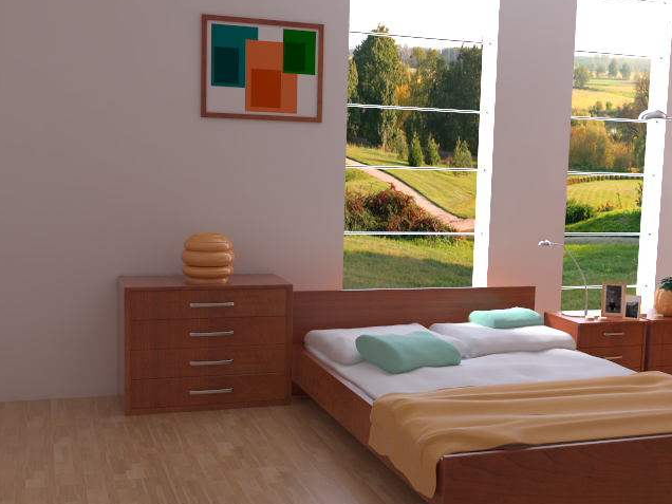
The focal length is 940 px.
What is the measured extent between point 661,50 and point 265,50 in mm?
2550

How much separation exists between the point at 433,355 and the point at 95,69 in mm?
2176

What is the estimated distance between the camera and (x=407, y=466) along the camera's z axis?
3315 millimetres

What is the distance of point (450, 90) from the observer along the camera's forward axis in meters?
7.47

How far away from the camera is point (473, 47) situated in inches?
294

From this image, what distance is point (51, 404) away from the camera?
186 inches

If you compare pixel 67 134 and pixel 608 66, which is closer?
pixel 67 134

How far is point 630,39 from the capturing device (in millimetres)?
7498

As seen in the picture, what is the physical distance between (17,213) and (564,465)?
2.93m

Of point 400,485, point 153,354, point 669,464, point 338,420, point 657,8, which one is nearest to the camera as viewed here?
point 669,464

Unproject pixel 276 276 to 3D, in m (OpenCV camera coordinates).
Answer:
(-0.31, 0.13, 5.00)

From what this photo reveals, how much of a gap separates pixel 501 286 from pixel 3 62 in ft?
9.22

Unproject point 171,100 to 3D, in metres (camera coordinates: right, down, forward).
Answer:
(-0.83, -0.77, 4.85)

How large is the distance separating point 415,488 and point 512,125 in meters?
2.82

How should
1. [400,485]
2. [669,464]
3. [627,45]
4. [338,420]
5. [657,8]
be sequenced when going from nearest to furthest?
1. [669,464]
2. [400,485]
3. [338,420]
4. [657,8]
5. [627,45]

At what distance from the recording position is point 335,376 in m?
4.20

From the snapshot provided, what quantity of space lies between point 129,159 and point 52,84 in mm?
502

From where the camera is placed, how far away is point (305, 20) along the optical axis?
5007 millimetres

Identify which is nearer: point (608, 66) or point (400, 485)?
point (400, 485)

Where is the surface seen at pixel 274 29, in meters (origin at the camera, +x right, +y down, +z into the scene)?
(-0.32, -1.16, 4.96)

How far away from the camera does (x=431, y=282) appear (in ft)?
25.0

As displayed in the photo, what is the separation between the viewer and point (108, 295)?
4.86 meters

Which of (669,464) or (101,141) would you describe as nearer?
(669,464)
